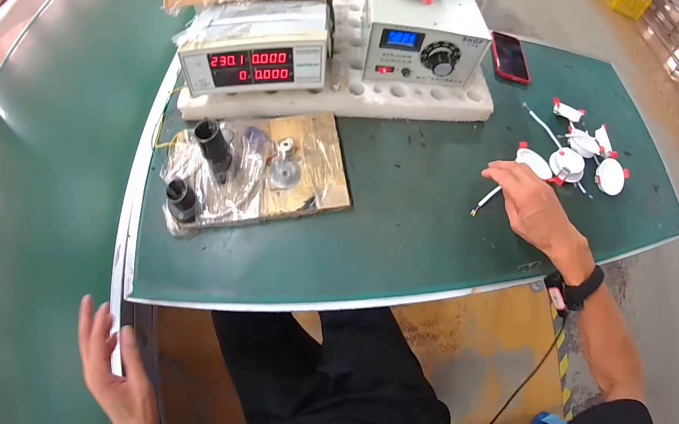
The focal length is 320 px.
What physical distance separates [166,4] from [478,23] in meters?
0.541

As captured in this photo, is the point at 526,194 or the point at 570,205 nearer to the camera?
the point at 526,194

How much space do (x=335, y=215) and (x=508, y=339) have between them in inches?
41.32

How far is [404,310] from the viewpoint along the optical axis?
112.2cm

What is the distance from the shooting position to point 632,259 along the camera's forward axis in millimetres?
1207

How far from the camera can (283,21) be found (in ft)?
1.290

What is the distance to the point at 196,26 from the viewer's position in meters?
0.382

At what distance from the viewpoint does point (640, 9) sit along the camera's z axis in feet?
6.756

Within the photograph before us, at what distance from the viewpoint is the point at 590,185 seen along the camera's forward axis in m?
0.468

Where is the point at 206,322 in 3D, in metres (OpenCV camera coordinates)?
(-0.265, 0.216, 0.563)

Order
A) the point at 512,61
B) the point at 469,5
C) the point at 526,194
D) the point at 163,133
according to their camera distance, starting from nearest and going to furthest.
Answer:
the point at 526,194
the point at 469,5
the point at 163,133
the point at 512,61

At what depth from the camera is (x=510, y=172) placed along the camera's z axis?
383 mm

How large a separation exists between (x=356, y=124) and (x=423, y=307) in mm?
847

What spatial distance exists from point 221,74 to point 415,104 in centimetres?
32.7

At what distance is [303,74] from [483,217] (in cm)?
34.5

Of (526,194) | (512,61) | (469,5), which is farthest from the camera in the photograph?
(512,61)

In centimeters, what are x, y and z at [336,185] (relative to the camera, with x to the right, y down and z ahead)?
(-0.4, -3.7, 45.6)

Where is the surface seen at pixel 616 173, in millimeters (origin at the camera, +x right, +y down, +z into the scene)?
(537, -64, 452)

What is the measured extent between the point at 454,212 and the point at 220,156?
34.8 cm

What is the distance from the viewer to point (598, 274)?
1.032 ft

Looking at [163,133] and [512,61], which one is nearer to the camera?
[163,133]

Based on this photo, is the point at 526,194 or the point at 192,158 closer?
the point at 526,194

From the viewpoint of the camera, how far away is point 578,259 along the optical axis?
1.070 feet
